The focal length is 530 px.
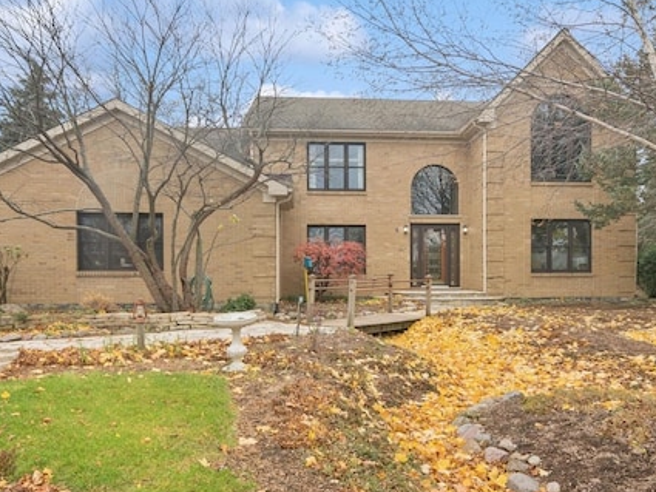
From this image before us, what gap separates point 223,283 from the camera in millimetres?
15163

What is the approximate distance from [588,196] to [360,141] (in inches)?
317

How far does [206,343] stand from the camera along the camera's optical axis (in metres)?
8.84

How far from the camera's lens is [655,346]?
29.2 feet

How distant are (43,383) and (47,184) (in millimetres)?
10904

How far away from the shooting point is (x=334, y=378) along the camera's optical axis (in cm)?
661

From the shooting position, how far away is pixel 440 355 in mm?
9419

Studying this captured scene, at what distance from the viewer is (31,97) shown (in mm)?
11653

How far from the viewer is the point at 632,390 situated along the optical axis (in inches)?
249

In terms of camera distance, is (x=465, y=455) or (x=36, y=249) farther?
(x=36, y=249)

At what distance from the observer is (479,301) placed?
55.6 feet

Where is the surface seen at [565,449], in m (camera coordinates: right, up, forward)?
(2.11, -1.80, 4.57)

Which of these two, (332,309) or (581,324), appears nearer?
(581,324)

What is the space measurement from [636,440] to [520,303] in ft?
41.4

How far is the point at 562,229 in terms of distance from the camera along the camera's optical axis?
1791 centimetres

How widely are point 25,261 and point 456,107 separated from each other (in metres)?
13.6

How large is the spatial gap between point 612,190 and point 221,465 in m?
14.2

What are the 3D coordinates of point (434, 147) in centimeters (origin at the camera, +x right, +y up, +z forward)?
(394, 363, 1945)

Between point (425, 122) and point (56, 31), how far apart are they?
12.3 m

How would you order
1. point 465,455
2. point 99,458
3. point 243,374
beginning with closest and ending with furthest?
point 99,458 < point 465,455 < point 243,374

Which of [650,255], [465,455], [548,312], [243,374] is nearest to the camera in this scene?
[465,455]

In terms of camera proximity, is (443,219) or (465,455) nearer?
(465,455)

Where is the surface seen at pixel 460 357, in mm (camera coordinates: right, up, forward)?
(2346, -1960, 9192)
